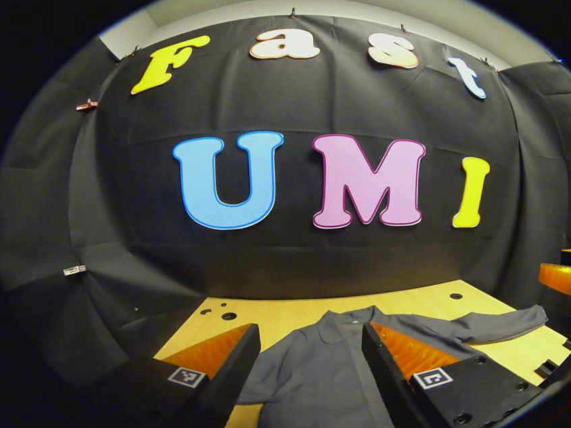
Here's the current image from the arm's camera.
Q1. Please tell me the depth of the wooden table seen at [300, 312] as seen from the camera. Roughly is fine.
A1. 9 inches.

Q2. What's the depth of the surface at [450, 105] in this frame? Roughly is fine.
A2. 7 inches.

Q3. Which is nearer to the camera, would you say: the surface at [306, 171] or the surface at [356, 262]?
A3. The surface at [306, 171].

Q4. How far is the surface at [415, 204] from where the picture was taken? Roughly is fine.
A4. 8 inches.

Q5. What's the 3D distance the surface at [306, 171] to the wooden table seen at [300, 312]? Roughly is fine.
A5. 7 inches.

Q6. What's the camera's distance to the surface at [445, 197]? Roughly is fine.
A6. 8 inches.

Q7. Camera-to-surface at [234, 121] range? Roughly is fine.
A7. 7 inches.

